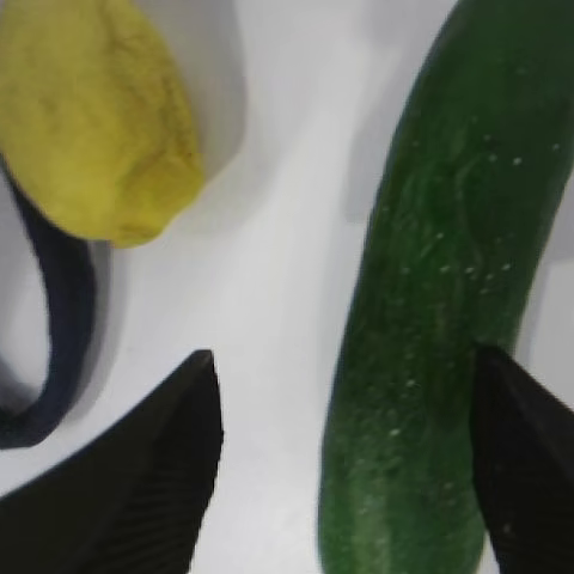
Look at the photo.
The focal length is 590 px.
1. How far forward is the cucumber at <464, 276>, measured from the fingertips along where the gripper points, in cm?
0.7 cm.
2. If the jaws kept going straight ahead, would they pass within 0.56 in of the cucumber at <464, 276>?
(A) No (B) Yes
(A)
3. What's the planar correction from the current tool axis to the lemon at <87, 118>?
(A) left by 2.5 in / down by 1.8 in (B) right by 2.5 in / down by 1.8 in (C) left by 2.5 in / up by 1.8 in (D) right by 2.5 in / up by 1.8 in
(C)
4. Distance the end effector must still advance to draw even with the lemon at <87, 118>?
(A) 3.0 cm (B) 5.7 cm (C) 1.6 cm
(B)
